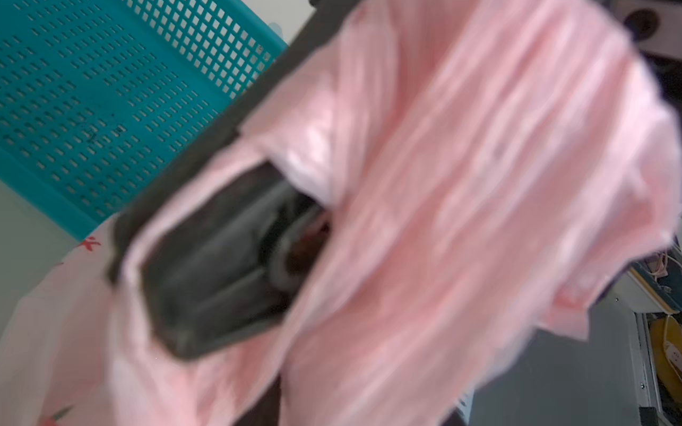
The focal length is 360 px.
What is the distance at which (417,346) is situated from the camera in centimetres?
5.1

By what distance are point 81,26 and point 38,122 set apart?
0.390ft

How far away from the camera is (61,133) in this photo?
32.4 cm

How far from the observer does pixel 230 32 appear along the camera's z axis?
377 millimetres

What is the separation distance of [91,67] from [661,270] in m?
1.078

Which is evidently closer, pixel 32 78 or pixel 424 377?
pixel 424 377

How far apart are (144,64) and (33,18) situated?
10.4 centimetres

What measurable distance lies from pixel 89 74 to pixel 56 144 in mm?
83

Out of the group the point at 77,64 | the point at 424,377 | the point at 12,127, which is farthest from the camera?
the point at 77,64

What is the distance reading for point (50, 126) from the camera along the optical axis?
32.1 cm

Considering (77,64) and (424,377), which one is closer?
(424,377)

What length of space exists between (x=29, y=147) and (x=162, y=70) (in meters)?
0.149

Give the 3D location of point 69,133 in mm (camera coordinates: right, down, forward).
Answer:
(-251, -70, 327)

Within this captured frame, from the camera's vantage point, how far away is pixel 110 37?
1.238ft

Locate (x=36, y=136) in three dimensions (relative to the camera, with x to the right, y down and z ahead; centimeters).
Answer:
(-26.9, -6.5, 31.3)

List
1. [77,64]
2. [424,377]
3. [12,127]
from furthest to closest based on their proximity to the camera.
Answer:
[77,64] > [12,127] > [424,377]

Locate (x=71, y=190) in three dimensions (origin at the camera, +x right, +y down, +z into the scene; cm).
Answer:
(-23.6, -2.0, 31.6)

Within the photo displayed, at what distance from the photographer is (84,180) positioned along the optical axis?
32.2 cm

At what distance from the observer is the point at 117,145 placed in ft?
1.134

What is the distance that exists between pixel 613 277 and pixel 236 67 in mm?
407

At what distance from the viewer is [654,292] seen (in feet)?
2.459

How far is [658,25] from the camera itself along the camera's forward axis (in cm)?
7.4
